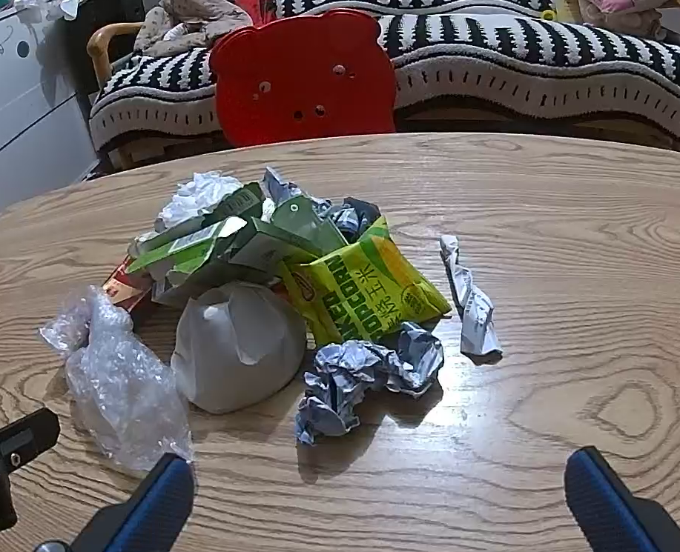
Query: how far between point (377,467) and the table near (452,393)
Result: roughly 6.2 cm
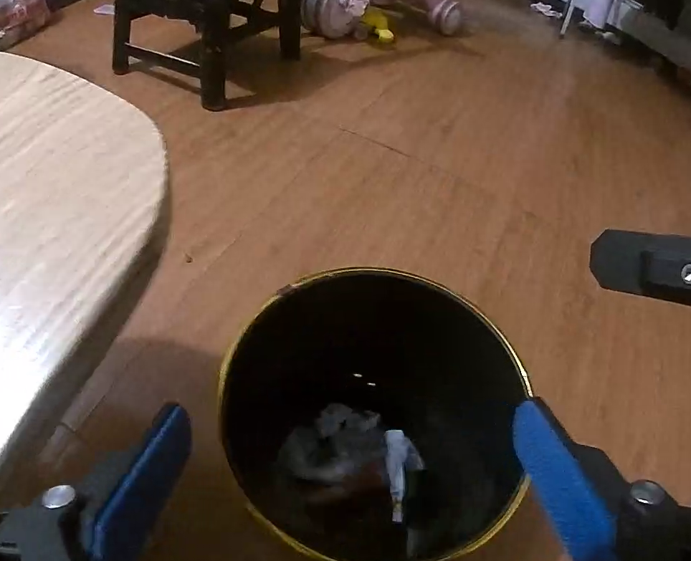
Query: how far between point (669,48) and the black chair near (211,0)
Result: roughly 282.4 cm
